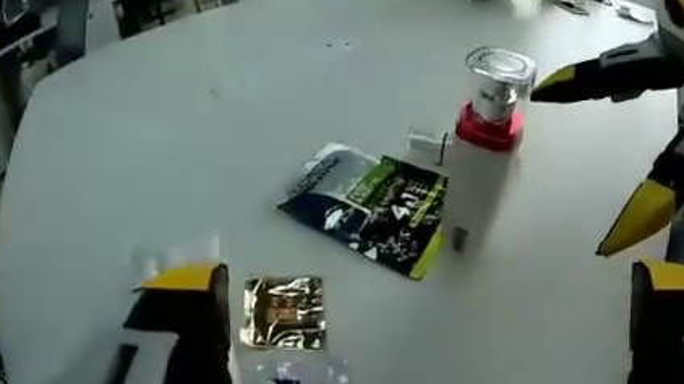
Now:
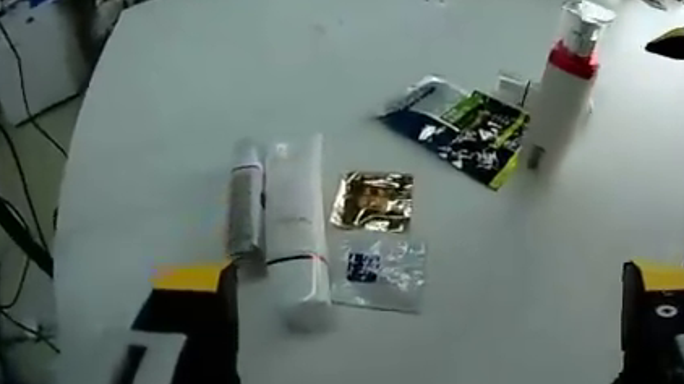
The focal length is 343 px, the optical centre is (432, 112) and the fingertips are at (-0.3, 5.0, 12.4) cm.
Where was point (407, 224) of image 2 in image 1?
[323, 338]
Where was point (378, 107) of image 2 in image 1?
[278, 192]
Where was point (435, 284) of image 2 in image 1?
out of view
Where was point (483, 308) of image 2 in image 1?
out of view
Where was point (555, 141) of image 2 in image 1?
[475, 223]
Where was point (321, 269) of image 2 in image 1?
out of view
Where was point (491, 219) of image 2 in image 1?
[416, 316]
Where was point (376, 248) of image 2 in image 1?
[294, 370]
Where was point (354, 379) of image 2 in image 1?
out of view
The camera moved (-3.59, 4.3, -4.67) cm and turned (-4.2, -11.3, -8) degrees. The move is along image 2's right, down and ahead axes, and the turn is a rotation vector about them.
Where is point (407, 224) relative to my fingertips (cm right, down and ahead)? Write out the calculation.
In image 1: (323, 338)
Lens distortion: too large to triangulate
Depth by eye ≈ 26.2 cm
Right of the camera ≈ -2.0 cm
Down from the camera ≈ 8.9 cm
From the fingertips = (right, down, depth) − fingertips = (-2.0, 8.9, 26.2) − (-0.3, 5.0, 12.4) = (-1.7, 3.9, 13.8) cm
Between the fingers? no
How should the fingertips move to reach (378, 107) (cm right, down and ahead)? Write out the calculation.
In image 1: (278, 192)
Lens distortion: too large to triangulate
Depth by eye ≈ 38.2 cm
Right of the camera = (x − centre x) × depth ÷ focal length = (378 − 432) × 38.2 ÷ 343 = -6.0 cm
Down from the camera = (y − centre y) × depth ÷ focal length = (107 − 112) × 38.2 ÷ 343 = -0.6 cm
From the fingertips = (right, down, depth) − fingertips = (-6.0, -0.6, 38.2) − (-0.3, 5.0, 12.4) = (-5.7, -5.6, 25.8) cm
Between the fingers? no
